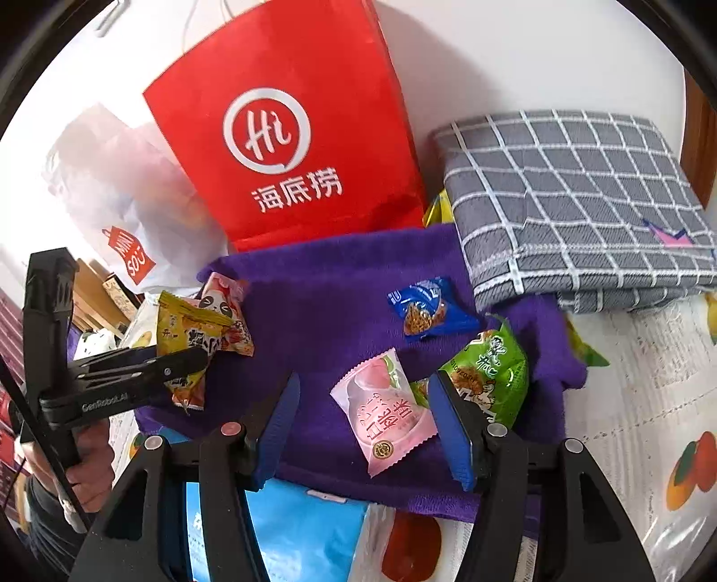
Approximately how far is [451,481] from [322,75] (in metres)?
0.28

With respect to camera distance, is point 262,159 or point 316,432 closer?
point 316,432

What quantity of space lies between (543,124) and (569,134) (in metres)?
0.03

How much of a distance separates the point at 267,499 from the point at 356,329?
0.482 ft

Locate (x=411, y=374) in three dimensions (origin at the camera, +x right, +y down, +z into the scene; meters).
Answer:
(0.032, 0.048, 0.182)

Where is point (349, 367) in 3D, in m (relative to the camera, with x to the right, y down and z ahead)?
(-0.011, 0.047, 0.201)

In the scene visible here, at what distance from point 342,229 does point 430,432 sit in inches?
7.81

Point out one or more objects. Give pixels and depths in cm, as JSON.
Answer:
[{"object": "green packet", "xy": [489, 376], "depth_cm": 12.4}, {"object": "towel", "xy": [322, 304], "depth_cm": 25.0}, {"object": "pink peach packet", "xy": [385, 412], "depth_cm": 15.2}, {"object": "blue packet", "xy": [425, 308], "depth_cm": 19.8}, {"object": "light-blue pack", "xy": [304, 528], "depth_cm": 8.6}, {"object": "folded grey checked cloth", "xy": [573, 201], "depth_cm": 17.2}]

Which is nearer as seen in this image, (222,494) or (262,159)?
(222,494)

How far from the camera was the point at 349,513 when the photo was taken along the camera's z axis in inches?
3.55

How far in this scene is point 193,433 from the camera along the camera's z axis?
16.4 centimetres

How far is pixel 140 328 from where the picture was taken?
341 mm

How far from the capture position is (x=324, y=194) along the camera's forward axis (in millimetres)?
235

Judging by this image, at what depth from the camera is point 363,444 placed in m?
0.14

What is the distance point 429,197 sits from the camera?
9.84 inches

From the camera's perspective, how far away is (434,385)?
108 mm

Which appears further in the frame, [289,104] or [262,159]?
[262,159]

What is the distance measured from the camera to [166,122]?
0.17m
